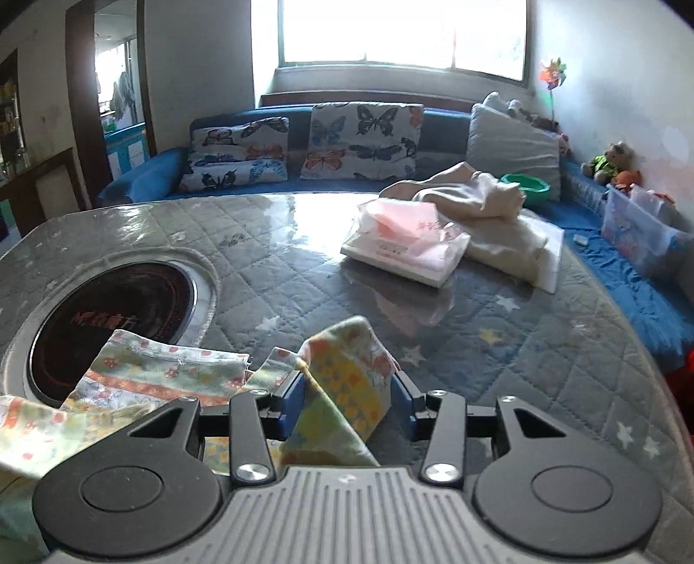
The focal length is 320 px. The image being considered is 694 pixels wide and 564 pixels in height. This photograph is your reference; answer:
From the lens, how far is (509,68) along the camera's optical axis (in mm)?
1980

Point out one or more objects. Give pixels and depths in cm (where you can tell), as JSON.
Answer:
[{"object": "blue sofa", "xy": [148, 178], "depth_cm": 131.7}, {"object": "beige crumpled cloth", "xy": [477, 204], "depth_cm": 39.3}, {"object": "green bowl", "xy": [525, 185]}]

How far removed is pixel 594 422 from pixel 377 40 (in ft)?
9.272

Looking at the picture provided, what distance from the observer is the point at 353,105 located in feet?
4.990

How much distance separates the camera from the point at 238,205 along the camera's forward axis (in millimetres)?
508

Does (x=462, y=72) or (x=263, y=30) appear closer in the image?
(x=263, y=30)

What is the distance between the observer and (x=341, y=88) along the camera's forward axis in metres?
2.070

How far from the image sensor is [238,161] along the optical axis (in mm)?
1591

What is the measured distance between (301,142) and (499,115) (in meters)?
1.170

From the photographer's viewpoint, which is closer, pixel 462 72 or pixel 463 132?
pixel 463 132

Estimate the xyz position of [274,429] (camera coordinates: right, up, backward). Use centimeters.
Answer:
(-2.2, -3.9, -9.0)

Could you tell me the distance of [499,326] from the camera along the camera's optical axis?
280mm

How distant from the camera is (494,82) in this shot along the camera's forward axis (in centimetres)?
198.5

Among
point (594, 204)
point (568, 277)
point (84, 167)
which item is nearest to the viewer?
point (568, 277)

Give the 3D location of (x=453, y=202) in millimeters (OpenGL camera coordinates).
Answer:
(142, 129, -399)

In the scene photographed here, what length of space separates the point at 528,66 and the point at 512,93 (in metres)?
0.365

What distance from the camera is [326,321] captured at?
286 millimetres

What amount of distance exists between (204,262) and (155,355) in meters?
0.154
